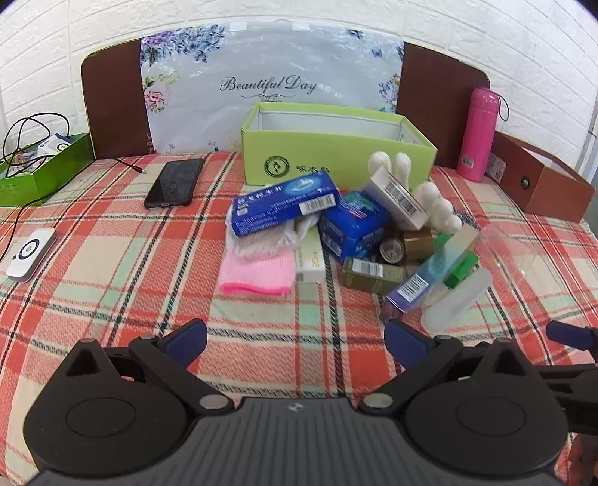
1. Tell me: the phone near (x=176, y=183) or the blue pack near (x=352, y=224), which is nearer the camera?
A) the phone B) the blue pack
B
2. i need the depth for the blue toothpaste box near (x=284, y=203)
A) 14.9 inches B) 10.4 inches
B
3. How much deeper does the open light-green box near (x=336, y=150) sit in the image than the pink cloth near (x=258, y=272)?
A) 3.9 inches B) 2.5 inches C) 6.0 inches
A
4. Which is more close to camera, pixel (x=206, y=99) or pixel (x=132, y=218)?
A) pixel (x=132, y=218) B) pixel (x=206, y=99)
A
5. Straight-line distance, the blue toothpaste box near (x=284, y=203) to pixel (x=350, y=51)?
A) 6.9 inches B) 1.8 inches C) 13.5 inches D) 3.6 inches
C
